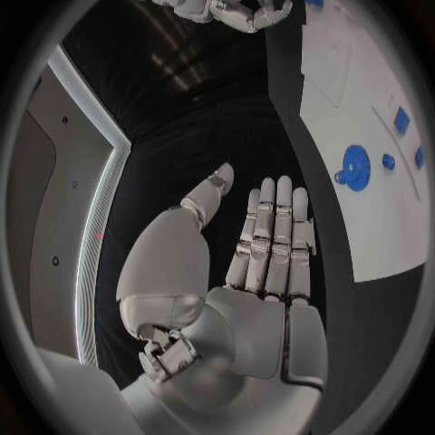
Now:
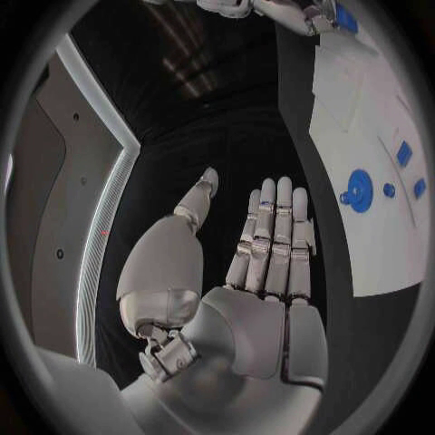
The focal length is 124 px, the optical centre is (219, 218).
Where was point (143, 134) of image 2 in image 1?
[133, 132]
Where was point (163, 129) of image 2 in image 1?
[153, 125]
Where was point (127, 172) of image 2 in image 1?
[119, 172]
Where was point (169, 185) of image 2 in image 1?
[160, 181]
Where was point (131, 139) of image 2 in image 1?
[122, 137]
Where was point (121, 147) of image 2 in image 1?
[112, 147]
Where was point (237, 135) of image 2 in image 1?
[228, 126]
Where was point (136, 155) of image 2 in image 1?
[127, 154]
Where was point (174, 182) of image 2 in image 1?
[166, 178]
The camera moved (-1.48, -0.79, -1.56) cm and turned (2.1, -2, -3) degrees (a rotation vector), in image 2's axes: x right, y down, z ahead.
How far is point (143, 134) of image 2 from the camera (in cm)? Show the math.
In image 1: (133, 132)
Lens distortion: too large to triangulate
Depth by eye ≈ 141.9 cm
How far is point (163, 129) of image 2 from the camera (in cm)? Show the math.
In image 1: (153, 125)
Lens distortion: too large to triangulate
Depth by eye ≈ 132.2 cm
